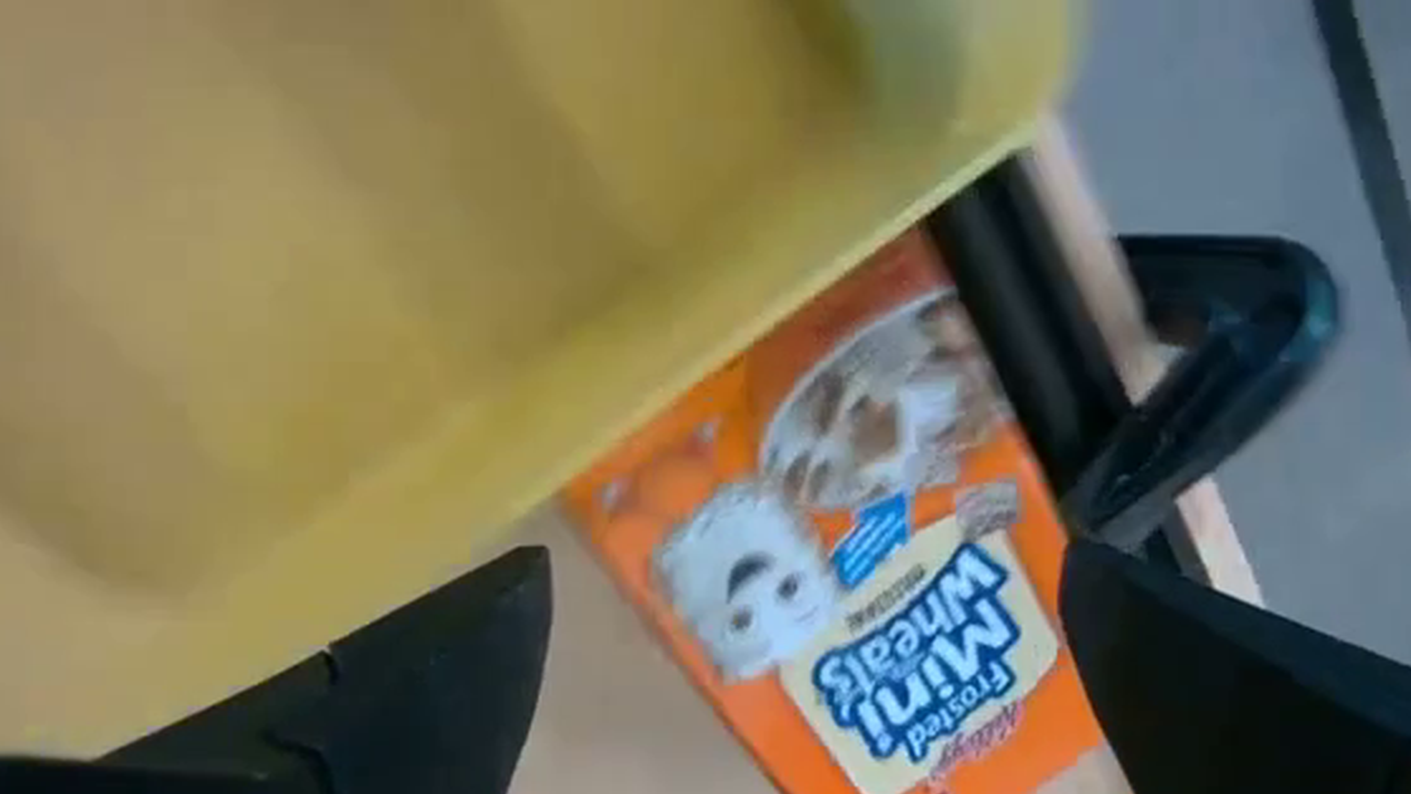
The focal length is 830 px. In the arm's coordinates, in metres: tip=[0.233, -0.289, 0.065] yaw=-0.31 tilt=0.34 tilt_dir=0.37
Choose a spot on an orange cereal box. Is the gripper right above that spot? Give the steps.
Orange cereal box: at (818, 517)
Where the gripper would land: (766, 537)
Error right in the image ≈ 0.010 m
Error up in the image ≈ 0.003 m
Image right, in the arm's axes = (cos(yaw), sin(yaw)) = (cos(-0.31), sin(-0.31)) = (0.952, -0.305)
Image up, in the arm's axes = (-sin(yaw), cos(yaw)) = (0.305, 0.952)
Move = error right * image right + error up * image up = 0.010 * (0.952, -0.305) + 0.003 * (0.305, 0.952) = (0.010, 0.000) m
Target = tip + move = (0.233, -0.289) + (0.010, 0.000) = (0.243, -0.289) m
Distance to move = sqrt(0.010^2 + 0.000^2) = 0.010 m
Lined up (within 0.02 m)? 0.010 < 0.02, so yes
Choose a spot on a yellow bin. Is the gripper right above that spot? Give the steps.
Yellow bin: at (367, 238)
Where the gripper would land: (766, 537)
Error right in the image ≈ -0.065 m
Error up in the image ≈ 0.051 m
Image right, in the arm's axes = (cos(yaw), sin(yaw)) = (cos(-0.31), sin(-0.31)) = (0.952, -0.305)
Image up, in the arm's axes = (-sin(yaw), cos(yaw)) = (0.305, 0.952)
Move = error right * image right + error up * image up = -0.065 * (0.952, -0.305) + 0.051 * (0.305, 0.952) = (-0.046, 0.068) m
Target = tip + move = (0.233, -0.289) + (-0.046, 0.068) = (0.187, -0.221) m
Distance to move = sqrt((-0.046)^2 + 0.068^2) = 0.082 m
Lined up (within 0.02 m)? 0.082 >= 0.02, so no
